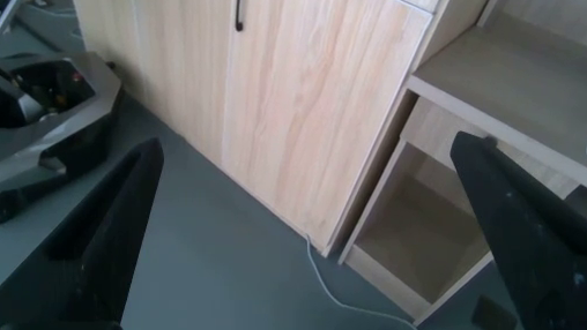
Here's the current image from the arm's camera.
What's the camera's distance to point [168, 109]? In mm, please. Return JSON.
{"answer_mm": 1214}

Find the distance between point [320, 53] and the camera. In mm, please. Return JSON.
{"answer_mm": 757}

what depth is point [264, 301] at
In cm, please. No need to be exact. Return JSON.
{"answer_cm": 100}

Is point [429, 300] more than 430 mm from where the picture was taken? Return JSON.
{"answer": true}

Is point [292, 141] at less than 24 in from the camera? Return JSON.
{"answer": false}

